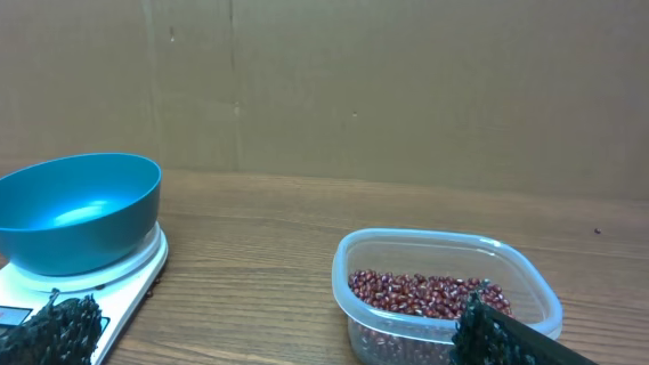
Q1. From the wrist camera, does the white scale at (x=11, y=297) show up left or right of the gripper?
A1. left

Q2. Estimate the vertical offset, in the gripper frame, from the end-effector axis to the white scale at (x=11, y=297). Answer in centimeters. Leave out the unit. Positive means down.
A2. 16.2

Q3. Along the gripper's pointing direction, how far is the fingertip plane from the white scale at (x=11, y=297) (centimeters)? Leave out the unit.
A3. 18.7

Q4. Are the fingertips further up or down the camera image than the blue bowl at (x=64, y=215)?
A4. down

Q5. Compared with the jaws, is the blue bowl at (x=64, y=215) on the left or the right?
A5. left

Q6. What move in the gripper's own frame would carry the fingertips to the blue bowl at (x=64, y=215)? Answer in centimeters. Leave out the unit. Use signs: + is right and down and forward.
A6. (-24.8, 13.6, 29.3)

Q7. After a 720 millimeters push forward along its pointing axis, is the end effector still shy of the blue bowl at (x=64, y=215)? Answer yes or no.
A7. no

